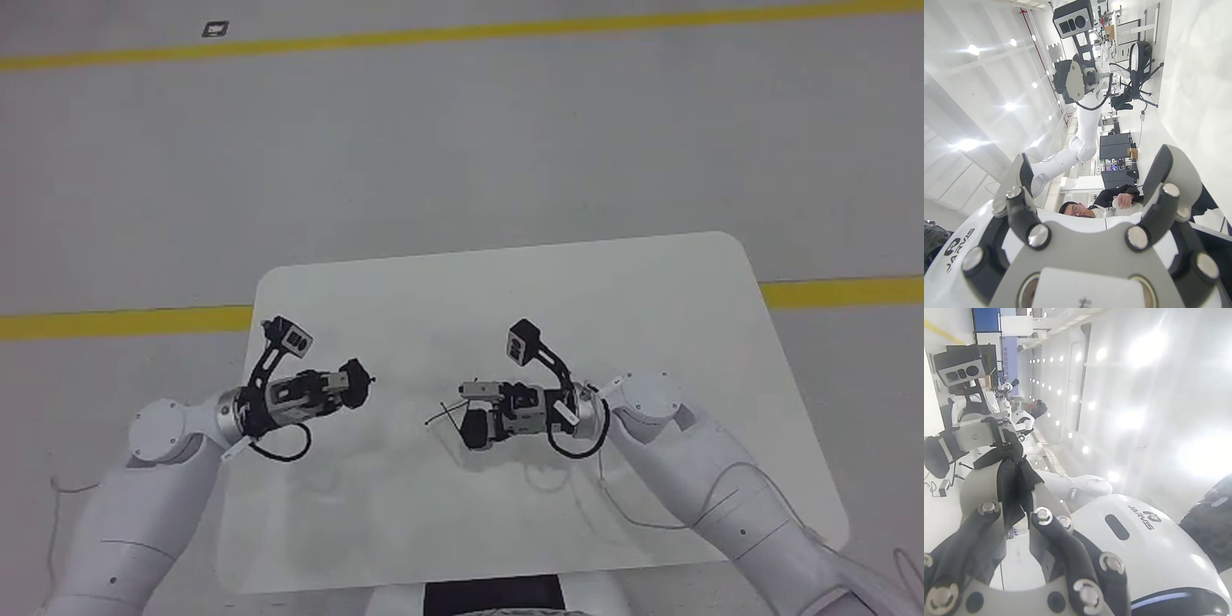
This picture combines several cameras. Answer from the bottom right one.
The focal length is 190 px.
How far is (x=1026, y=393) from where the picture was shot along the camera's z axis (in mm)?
6565

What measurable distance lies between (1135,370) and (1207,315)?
132.0 centimetres

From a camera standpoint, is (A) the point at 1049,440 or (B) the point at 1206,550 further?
(A) the point at 1049,440

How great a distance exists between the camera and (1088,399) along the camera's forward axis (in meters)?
6.057

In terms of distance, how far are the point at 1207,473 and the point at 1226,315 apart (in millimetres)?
2397

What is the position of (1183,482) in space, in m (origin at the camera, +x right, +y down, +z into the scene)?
(1.828, 0.395, 4.315)

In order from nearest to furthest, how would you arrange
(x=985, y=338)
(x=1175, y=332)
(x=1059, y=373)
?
(x=1175, y=332) < (x=985, y=338) < (x=1059, y=373)

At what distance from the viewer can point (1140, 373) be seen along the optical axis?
4775 mm

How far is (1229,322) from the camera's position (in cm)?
368.7

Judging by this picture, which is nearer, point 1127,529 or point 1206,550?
point 1127,529

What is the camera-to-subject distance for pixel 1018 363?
606.7 centimetres

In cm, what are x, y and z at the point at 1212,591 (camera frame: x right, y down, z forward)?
(21.7, 22.5, 40.7)

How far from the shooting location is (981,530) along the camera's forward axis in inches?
2.82

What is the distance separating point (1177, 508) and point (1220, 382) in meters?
2.253

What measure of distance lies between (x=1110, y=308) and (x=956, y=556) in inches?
254.32

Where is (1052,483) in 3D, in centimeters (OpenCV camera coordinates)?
(-9.5, 7.7, 65.9)

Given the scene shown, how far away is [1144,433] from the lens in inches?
190.12

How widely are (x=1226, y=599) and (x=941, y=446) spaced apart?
54.6 cm

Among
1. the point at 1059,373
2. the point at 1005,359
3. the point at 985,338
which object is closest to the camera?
the point at 985,338

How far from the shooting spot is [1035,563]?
39.2 cm

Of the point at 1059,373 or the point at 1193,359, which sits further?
the point at 1059,373

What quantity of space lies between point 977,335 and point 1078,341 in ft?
9.878

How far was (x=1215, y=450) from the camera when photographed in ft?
12.853
